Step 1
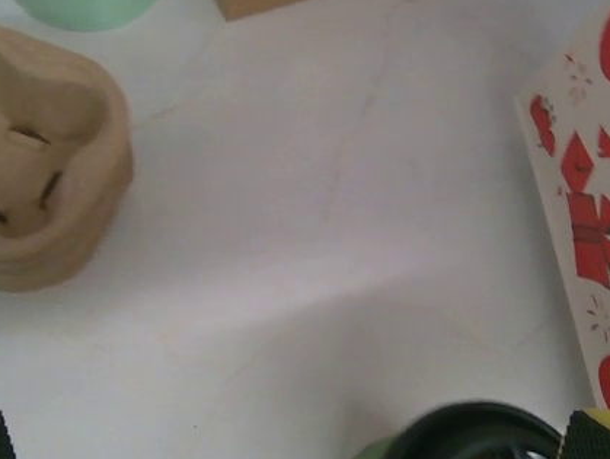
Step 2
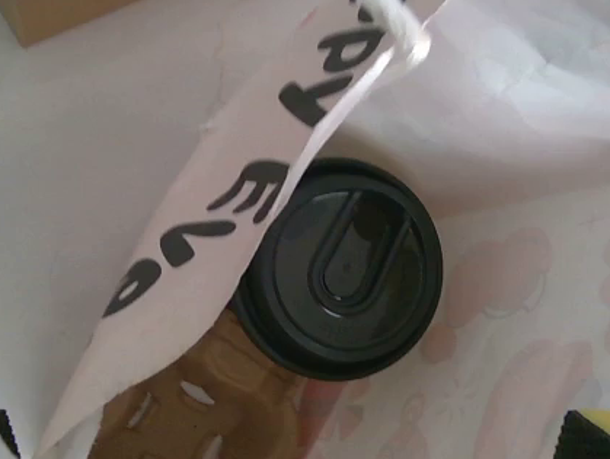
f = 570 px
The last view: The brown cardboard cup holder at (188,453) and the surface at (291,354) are 13.2 cm apart.
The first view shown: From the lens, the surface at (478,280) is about 35.7 cm away.
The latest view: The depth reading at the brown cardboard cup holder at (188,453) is 30.9 cm.
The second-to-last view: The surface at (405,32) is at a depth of 41.6 cm.
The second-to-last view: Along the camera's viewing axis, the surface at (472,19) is 43.2 cm out.
